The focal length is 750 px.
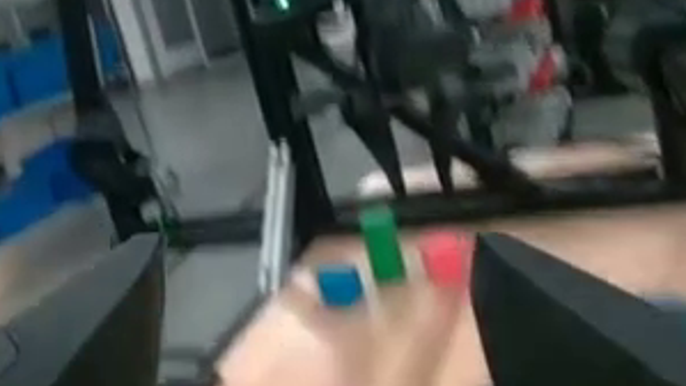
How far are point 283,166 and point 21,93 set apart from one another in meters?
2.90

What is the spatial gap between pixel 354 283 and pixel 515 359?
534 millimetres

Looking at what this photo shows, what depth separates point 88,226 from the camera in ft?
11.61

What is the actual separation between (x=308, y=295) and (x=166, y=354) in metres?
0.13

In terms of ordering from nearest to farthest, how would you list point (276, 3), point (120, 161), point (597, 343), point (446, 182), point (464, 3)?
point (597, 343)
point (276, 3)
point (446, 182)
point (120, 161)
point (464, 3)

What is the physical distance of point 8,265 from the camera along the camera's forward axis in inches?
132.12

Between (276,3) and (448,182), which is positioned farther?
(448,182)

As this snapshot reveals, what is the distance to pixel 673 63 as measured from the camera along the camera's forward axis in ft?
2.06

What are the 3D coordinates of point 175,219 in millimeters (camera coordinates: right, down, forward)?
(-200, 31, 869)

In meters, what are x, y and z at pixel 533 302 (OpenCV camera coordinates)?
(0.022, 0.012, 0.091)

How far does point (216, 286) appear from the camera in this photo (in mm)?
723

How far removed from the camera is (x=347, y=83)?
617mm

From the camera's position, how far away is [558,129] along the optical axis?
3.12m

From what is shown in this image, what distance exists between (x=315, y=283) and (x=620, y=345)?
607mm

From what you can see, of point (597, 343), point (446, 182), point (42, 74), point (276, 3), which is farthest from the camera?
point (42, 74)

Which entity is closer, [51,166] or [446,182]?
[446,182]

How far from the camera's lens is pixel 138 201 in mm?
847

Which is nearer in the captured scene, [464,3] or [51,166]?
[464,3]

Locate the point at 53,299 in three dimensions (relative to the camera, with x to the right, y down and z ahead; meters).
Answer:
(-0.032, 0.012, 0.079)

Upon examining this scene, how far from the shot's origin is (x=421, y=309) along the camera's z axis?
0.59m

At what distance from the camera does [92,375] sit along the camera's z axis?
0.07 meters

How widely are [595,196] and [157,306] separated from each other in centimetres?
61.9

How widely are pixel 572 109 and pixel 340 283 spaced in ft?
9.76
